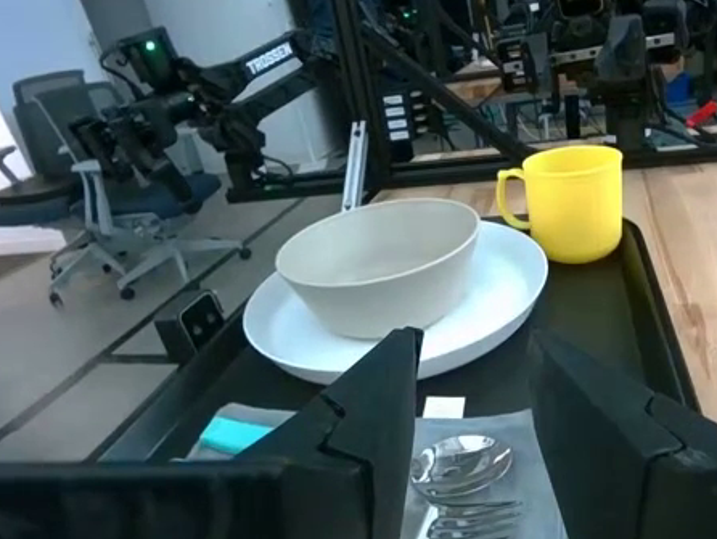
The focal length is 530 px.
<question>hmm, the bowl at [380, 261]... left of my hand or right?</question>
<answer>Going by the photo, left.</answer>
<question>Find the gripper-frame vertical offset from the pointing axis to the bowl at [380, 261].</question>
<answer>It's 112 millimeters down in the gripper's frame.</answer>
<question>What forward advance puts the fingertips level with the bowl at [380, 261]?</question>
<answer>About 379 millimeters along the axis.</answer>
